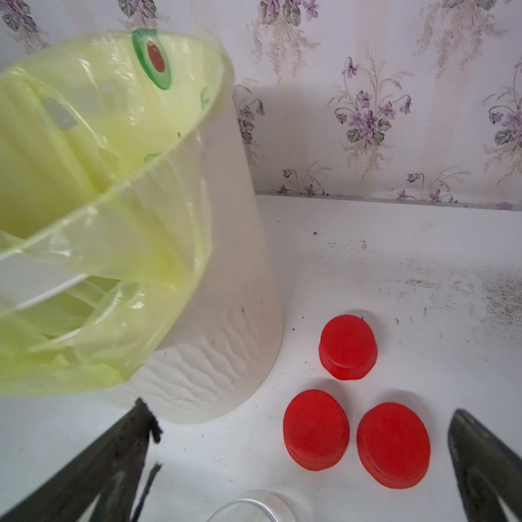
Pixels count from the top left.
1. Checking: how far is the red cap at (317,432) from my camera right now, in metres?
From where the picture was taken, the red cap at (317,432) is about 0.300m away.
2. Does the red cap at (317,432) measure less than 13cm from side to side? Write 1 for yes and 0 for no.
1
